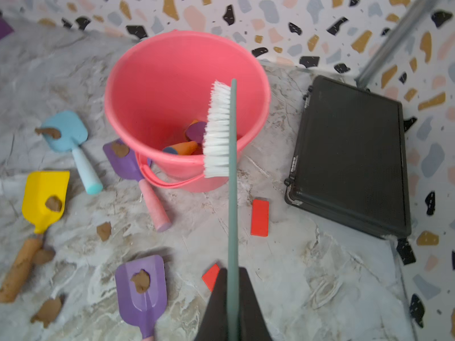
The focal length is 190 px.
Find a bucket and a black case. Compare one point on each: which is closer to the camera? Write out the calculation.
Bucket: at (146, 88), depth ≈ 29.5 cm
Black case: at (348, 153), depth ≈ 36.8 cm
Comparison: 29.5 < 36.8
Answer: bucket
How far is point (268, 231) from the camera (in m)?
0.358
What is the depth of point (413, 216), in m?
0.389
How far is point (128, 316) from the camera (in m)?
0.282
